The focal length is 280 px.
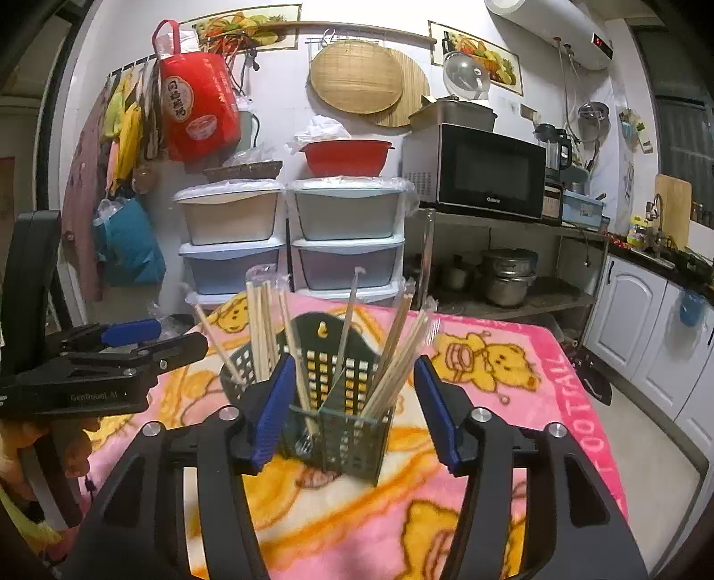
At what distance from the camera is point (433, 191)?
2.567 ft

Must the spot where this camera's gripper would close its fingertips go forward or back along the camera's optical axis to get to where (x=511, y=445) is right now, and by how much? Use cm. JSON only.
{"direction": "back", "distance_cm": 6.7}

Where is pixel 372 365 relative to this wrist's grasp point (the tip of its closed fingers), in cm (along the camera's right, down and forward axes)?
(1.8, 3.8, 14.6)

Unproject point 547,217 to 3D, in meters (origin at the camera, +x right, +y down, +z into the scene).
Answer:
(0.775, -0.305, 0.870)

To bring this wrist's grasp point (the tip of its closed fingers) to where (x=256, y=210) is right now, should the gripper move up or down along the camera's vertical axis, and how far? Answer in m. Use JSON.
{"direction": "up", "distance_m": 0.275}

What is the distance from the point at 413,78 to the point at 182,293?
4.546ft

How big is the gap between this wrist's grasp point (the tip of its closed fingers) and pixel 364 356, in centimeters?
14.8

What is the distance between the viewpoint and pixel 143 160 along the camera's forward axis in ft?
2.592

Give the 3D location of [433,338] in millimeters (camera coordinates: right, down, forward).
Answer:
(157, 89, 524)

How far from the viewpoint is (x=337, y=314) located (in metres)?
0.627

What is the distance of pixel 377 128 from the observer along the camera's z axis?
97.0 centimetres

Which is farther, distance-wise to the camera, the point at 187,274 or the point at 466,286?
the point at 466,286

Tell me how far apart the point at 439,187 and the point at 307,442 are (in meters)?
0.753

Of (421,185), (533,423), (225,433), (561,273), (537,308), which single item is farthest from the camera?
(561,273)

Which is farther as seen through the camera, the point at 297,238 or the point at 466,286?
the point at 466,286

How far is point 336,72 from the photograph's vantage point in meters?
0.823

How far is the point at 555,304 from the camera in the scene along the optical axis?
3.394 ft

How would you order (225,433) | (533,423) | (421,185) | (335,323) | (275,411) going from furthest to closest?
1. (421,185)
2. (533,423)
3. (335,323)
4. (275,411)
5. (225,433)

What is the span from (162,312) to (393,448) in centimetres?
106.1

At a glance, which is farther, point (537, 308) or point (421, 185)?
point (537, 308)

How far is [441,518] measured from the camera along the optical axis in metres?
0.196

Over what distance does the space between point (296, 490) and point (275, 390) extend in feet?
0.733

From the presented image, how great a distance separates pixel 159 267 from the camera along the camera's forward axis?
94.6 cm

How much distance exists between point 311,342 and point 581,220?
1.396 m

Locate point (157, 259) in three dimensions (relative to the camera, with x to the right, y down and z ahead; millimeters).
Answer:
(-815, -140, 915)

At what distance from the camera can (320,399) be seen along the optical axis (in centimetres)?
31.1

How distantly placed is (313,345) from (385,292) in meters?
0.590
